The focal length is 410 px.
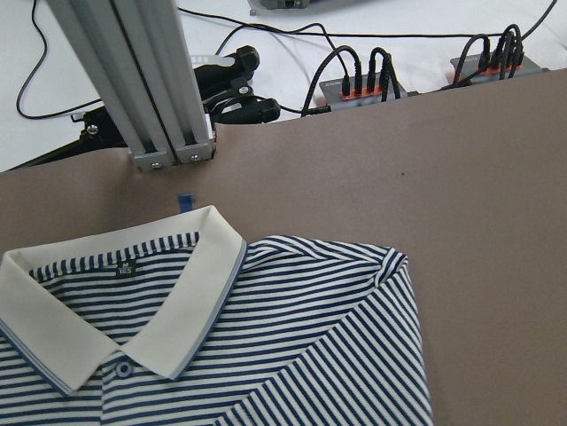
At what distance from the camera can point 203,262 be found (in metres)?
0.31

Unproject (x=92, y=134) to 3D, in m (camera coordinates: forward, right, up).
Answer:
(0.445, -0.208, 0.084)

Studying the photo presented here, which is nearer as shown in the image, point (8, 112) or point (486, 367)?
point (486, 367)

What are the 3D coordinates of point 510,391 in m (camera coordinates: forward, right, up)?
(0.282, 0.156, -0.124)

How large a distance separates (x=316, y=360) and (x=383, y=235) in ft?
0.36

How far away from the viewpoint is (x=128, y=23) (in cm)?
22.8

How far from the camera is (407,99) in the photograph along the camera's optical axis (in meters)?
0.39

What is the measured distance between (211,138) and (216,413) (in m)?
0.21

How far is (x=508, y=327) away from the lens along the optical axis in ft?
0.98

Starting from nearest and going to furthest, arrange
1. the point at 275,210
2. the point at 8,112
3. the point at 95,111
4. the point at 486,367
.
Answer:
the point at 486,367 → the point at 275,210 → the point at 95,111 → the point at 8,112

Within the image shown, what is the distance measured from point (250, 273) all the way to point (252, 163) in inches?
3.91

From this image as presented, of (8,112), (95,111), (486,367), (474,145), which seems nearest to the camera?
(486,367)

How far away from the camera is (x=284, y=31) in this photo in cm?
57.1

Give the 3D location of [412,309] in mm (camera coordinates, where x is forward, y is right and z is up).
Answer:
(301, 94, -72)

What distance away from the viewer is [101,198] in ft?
1.13

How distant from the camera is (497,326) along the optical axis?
301 mm

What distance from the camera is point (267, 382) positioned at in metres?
0.28

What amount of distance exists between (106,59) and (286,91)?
0.997ft

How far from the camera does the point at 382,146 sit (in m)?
0.37

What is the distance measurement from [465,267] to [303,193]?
14.1cm

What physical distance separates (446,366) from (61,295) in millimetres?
289

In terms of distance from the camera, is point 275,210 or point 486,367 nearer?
point 486,367

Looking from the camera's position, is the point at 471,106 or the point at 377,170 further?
the point at 471,106
